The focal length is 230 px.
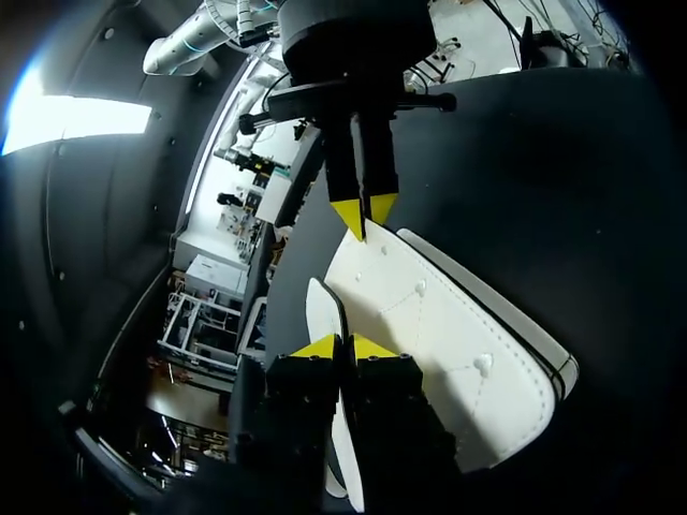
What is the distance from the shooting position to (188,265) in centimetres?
447.2

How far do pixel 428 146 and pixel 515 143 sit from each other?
11.4cm

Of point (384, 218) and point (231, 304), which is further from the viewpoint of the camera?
point (231, 304)

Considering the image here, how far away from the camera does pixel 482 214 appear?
0.138 metres

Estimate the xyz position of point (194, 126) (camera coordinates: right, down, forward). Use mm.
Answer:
(-3277, -2833, 3612)

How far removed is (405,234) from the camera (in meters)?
0.203

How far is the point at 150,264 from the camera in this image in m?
3.657

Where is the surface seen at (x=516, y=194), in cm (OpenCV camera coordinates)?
(11.4, -3.9, 11.4)

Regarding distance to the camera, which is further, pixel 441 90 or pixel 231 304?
pixel 231 304

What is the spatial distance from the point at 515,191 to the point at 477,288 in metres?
0.071

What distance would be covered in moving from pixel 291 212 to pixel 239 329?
0.981 meters

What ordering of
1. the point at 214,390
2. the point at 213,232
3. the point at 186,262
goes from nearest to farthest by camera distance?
the point at 214,390 < the point at 186,262 < the point at 213,232

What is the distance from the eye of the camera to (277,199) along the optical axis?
4.761 ft

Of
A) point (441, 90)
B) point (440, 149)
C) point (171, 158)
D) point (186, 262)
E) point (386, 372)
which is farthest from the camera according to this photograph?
point (186, 262)

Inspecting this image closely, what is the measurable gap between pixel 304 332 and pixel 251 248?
5018mm

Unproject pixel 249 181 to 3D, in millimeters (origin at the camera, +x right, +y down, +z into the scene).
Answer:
(-2063, -1597, 4516)

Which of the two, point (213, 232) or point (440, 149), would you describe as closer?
point (440, 149)

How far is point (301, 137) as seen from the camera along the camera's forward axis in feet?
13.842

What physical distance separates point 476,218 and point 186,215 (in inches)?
230.51

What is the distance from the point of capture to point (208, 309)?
3496 millimetres

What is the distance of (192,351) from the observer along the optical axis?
2478 millimetres

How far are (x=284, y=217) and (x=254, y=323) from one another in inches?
30.41

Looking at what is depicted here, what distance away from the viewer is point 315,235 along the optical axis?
1.616 ft
